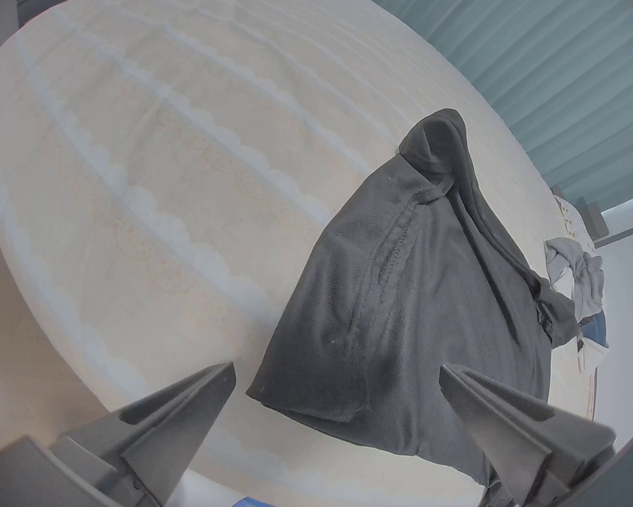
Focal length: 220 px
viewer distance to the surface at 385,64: 319 millimeters.
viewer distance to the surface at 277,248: 136 millimeters.
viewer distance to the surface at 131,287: 96 millimeters.
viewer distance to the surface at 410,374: 137 millimeters.
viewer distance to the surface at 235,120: 156 millimeters.
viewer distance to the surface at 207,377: 73 millimeters.
